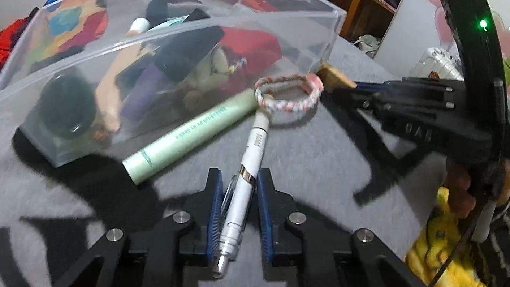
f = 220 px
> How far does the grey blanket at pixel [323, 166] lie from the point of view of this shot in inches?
5.6 inches
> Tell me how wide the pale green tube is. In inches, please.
0.6 inches
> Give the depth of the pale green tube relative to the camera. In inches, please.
4.9 inches
